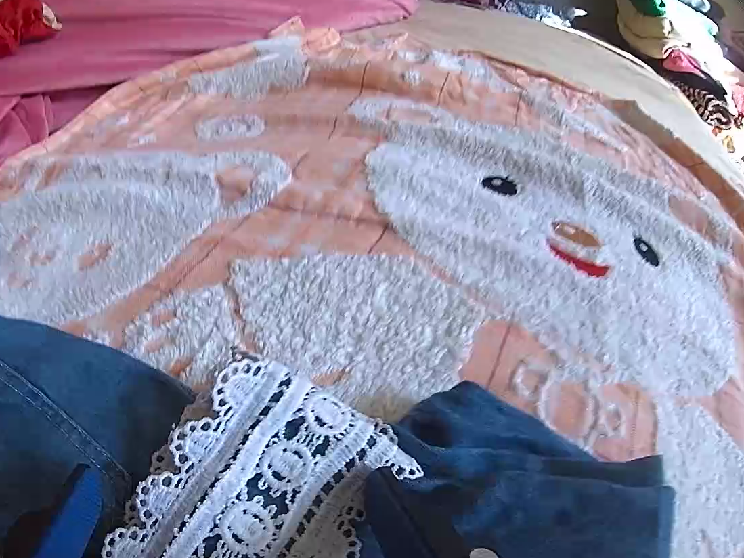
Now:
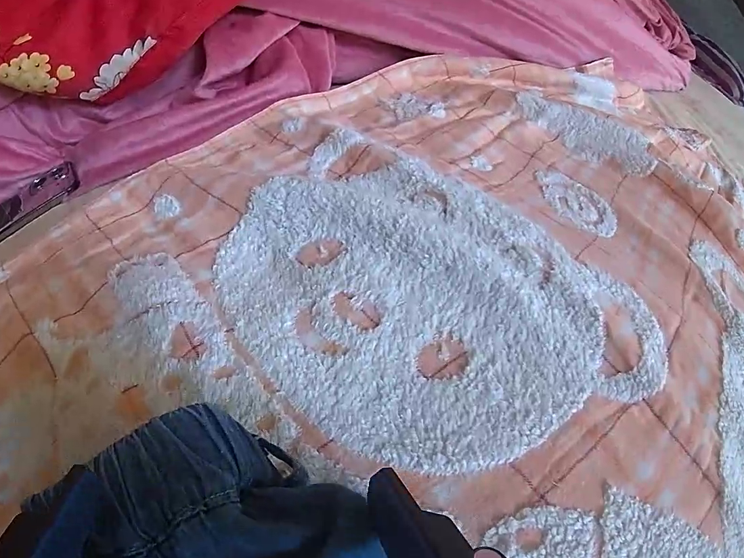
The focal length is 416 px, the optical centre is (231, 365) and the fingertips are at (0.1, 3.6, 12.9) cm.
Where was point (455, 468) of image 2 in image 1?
[101, 305]
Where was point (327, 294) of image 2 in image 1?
[25, 258]
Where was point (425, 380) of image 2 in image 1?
[81, 271]
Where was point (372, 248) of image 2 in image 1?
[52, 220]
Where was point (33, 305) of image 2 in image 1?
out of view
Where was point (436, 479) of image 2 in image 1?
[90, 318]
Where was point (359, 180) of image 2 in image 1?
[50, 186]
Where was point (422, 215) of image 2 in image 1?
[82, 185]
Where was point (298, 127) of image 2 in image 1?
[17, 172]
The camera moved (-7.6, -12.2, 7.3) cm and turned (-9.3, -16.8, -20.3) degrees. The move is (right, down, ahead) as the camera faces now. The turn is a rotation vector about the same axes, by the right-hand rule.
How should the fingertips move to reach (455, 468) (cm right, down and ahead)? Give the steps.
In image 1: (101, 305)
Lens distortion: too large to triangulate
Depth: about 14.7 cm
Right of the camera: about 9.1 cm
Down from the camera: about 4.2 cm
From the fingertips = (right, down, depth) - fingertips = (9.1, 4.2, 14.7) - (0.1, 3.6, 12.9) = (9.0, 0.6, 1.8) cm
If I closed now, would that point be between the fingertips? no
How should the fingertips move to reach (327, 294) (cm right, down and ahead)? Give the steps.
In image 1: (25, 258)
Lens distortion: too large to triangulate
Depth: about 20.8 cm
Right of the camera = (x - centre x) * depth / focal length = (327 - 231) * 20.8 / 416 = 4.8 cm
Down from the camera = (y - centre y) * depth / focal length = (294 - 365) * 20.8 / 416 = -3.5 cm
From the fingertips = (right, down, depth) - fingertips = (4.8, -3.5, 20.8) - (0.1, 3.6, 12.9) = (4.7, -7.1, 7.9) cm
If I closed now, would that point be between the fingertips? no
